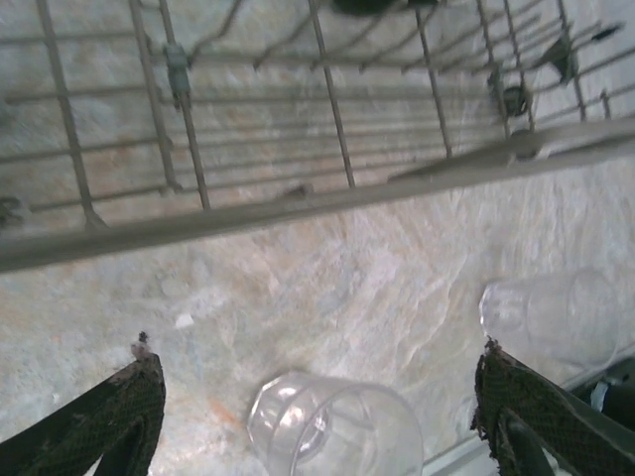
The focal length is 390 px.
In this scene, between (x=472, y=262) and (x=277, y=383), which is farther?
(x=472, y=262)

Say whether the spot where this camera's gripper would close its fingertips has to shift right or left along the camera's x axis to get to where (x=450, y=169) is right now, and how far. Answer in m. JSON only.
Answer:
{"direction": "right", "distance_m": 0.052}

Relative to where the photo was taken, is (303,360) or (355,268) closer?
(303,360)

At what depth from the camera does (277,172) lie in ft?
0.97

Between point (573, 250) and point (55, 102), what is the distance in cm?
53.9

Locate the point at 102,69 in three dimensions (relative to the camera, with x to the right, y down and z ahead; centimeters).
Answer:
(-13.6, -10.8, 24.4)

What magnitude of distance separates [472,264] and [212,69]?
0.29 m

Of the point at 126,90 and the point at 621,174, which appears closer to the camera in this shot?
the point at 126,90

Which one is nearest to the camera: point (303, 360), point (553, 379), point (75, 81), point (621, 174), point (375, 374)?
point (75, 81)

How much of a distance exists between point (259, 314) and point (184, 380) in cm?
6.4

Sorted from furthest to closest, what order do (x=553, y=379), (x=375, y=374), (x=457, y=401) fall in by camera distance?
(x=553, y=379) > (x=457, y=401) > (x=375, y=374)

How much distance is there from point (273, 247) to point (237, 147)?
0.253ft

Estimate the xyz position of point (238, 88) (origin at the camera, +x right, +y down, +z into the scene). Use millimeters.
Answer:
(-58, -112, 288)

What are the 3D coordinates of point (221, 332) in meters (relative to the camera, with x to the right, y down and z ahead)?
(-0.064, 0.062, 0.261)

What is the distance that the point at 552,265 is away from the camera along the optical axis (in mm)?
447

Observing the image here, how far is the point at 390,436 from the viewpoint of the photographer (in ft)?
1.03

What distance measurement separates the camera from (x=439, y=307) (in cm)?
35.6

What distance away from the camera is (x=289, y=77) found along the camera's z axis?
0.31 metres

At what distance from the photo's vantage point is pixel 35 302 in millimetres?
214

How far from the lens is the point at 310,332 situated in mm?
292

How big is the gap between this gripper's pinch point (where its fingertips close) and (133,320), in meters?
0.18

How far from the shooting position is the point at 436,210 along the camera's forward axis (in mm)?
368

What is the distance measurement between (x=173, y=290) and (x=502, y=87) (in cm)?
40.0

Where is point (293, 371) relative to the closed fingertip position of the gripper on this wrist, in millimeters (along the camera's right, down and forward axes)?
(-18, 62, 186)

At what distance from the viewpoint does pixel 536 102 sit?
469 millimetres

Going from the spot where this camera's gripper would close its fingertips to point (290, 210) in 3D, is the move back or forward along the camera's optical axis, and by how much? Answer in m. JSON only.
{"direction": "forward", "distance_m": 0.031}

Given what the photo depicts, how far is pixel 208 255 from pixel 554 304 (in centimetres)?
39.2
